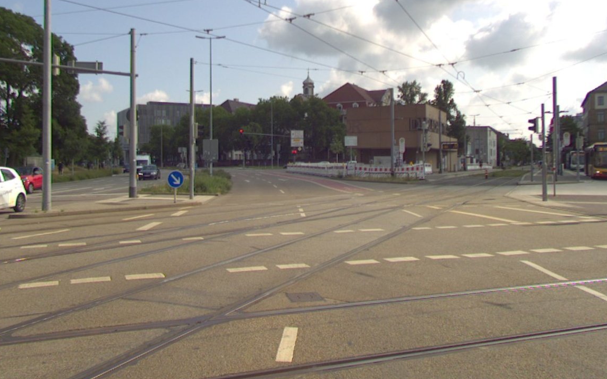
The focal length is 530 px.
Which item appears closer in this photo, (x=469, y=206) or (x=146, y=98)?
(x=469, y=206)

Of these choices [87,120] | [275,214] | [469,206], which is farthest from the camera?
[87,120]

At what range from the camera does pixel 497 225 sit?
13.5 meters

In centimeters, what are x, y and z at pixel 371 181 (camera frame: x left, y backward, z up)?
(-540, -4299, 66)

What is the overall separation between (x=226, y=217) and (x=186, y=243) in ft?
17.4

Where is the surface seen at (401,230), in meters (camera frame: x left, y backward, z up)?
(-2.25, -12.48, -0.90)

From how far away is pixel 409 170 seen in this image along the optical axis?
4927 centimetres

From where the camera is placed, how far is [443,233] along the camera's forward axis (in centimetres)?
1186

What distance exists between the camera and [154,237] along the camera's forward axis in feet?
35.3

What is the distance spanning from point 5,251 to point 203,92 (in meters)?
20.1

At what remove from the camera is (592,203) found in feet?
71.3

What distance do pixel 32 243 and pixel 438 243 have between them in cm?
763

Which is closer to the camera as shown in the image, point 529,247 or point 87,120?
point 529,247

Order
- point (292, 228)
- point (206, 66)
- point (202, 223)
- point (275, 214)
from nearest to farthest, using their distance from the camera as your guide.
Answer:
point (292, 228), point (202, 223), point (275, 214), point (206, 66)

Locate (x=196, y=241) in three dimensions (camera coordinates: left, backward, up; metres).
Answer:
(2.04, -10.01, -0.96)

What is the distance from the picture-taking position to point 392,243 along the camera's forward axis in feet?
32.8

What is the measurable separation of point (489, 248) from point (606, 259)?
1.73m

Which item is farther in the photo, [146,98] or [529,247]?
[146,98]

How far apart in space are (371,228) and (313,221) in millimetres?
2152

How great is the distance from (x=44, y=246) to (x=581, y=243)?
32.7ft

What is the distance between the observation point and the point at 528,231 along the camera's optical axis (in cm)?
1229

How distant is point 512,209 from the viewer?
18696 millimetres

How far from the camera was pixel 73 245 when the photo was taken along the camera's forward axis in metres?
9.26
